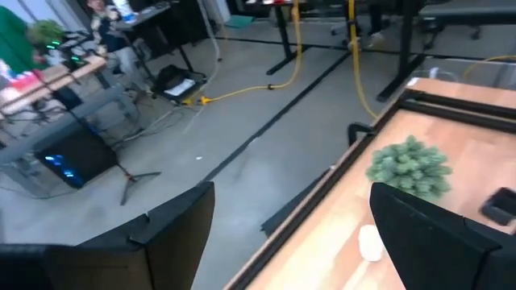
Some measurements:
### Give me the side offset to the green plant at (407, 167), measured from the fingertips. Answer in cm. Roughly is fine. Spell it out.
Right twenty-six centimetres

### Teleop check — nudging the hand 14 centimetres forward, would it still be short of the green plant at (407, 167)?
Yes

